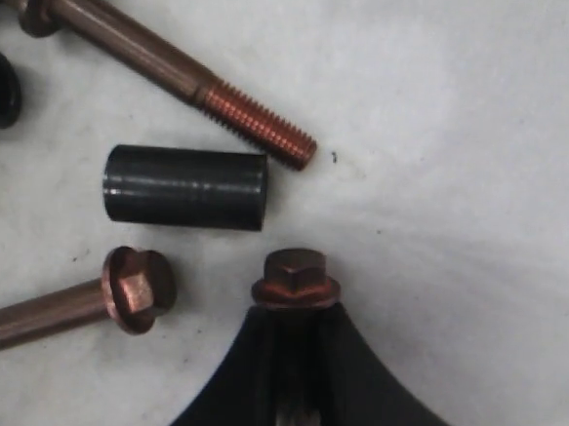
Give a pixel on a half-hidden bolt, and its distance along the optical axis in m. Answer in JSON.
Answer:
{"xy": [297, 277], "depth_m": 0.102}

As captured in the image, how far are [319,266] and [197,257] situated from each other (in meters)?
0.030

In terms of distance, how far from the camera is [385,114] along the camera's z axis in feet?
0.355

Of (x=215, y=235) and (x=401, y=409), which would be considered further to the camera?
(x=215, y=235)

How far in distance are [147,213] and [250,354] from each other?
1.41 inches

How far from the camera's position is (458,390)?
4.66 inches

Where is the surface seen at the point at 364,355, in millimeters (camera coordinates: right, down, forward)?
(15, 27, 92)

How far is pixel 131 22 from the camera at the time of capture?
0.328 ft

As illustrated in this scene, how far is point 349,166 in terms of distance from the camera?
0.110 m

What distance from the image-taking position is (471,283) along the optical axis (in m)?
0.114

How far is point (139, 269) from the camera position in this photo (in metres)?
0.104

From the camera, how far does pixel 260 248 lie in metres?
0.114

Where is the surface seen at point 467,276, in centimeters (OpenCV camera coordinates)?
(4.3, 1.5, 11.4)

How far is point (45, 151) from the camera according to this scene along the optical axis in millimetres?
112

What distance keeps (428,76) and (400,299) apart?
2.06 inches

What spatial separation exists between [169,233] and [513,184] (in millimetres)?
81

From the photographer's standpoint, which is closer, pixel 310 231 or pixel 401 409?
pixel 401 409
